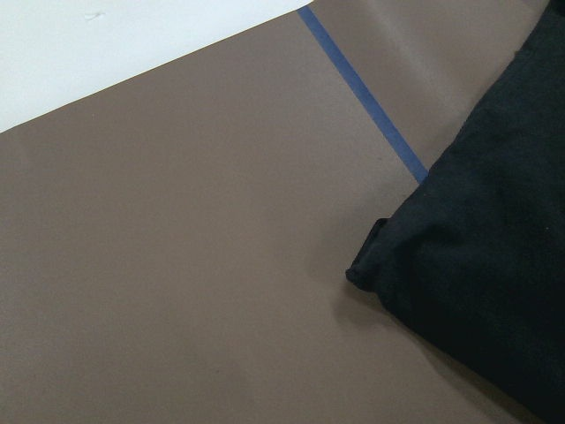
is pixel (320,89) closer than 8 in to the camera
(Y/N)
N.
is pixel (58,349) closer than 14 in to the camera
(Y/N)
Y.
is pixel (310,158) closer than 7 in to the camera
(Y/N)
N.
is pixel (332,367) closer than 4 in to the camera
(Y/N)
N.
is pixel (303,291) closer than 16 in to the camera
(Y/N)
Y.
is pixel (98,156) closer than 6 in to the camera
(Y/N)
N.
